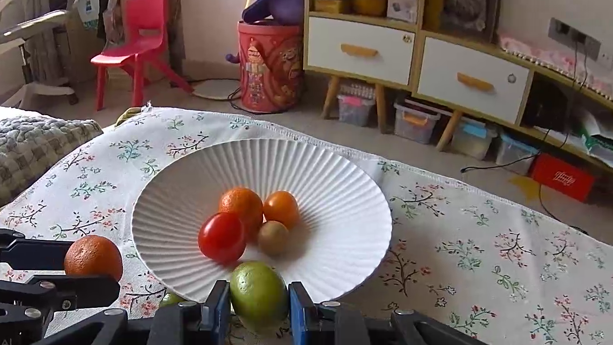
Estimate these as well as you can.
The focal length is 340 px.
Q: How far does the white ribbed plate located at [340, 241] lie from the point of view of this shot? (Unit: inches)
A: 10.2 in
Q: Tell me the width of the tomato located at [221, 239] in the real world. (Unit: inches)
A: 1.3 in
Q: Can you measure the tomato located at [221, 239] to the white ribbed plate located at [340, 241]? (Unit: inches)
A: 3.7 in
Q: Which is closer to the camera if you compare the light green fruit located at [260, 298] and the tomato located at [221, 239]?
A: the light green fruit
